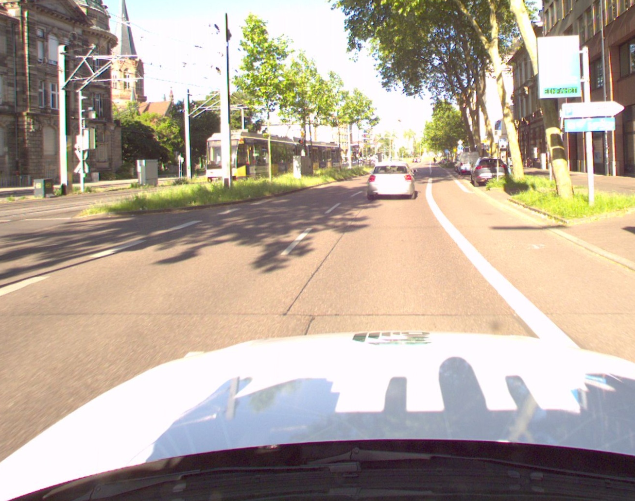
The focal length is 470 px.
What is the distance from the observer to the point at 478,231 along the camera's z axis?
30.7 ft

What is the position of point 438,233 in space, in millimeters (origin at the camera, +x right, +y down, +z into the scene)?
(2460, -307, 9280)

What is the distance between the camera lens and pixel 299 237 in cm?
937

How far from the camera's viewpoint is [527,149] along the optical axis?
49024 millimetres

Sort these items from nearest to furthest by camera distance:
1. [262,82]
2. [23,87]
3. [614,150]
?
[262,82]
[614,150]
[23,87]

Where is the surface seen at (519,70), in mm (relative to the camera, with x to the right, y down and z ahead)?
(24167, -20756, 50724)

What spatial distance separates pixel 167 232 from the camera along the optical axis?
10.6 metres

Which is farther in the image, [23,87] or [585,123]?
[23,87]

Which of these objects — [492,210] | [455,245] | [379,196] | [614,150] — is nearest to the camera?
[455,245]

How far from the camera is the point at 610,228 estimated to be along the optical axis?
864 centimetres

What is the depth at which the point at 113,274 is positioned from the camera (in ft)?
23.2

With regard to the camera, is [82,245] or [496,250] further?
[82,245]

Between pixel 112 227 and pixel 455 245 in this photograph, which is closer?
pixel 455 245

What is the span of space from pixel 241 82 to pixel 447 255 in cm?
1835

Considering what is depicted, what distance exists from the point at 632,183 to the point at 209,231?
17.4m

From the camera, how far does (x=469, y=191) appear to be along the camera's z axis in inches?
809

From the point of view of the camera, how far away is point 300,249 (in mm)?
8164

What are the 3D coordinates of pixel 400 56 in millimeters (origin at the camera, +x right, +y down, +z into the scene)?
(5665, -13016, 30165)

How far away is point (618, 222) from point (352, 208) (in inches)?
291

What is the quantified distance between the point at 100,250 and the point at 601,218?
10.1 meters

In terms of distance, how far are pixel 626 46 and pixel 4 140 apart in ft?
167

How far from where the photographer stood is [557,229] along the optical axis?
910cm

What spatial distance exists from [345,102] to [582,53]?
19142mm
